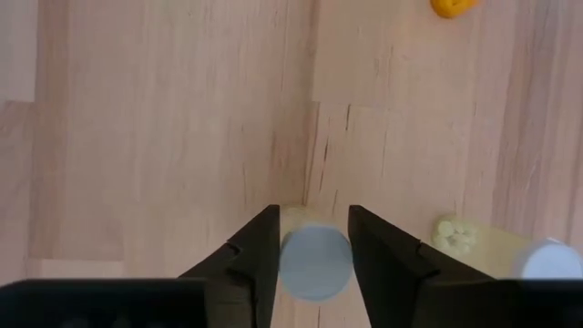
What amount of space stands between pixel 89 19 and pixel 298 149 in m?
0.121

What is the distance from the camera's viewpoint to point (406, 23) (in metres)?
0.159

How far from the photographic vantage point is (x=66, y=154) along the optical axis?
144 mm

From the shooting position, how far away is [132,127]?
0.147 metres

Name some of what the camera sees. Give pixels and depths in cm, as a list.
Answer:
- round white cap (315, 262): 9.7 cm

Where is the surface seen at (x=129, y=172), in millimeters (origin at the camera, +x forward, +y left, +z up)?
(148, 81, -4)

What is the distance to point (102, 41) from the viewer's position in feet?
0.472

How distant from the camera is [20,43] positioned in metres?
0.140

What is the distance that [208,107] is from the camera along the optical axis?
0.150 meters

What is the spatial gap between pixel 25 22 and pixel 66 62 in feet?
0.081

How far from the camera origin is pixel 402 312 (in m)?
0.067

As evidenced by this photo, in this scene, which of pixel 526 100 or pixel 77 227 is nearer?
pixel 77 227

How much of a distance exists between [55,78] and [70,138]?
0.098ft

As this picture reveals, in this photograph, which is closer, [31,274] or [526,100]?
[31,274]

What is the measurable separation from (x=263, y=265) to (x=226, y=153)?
0.091m

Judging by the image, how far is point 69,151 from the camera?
14.4 centimetres

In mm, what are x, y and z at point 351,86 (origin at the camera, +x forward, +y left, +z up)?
(158, -32, 42)
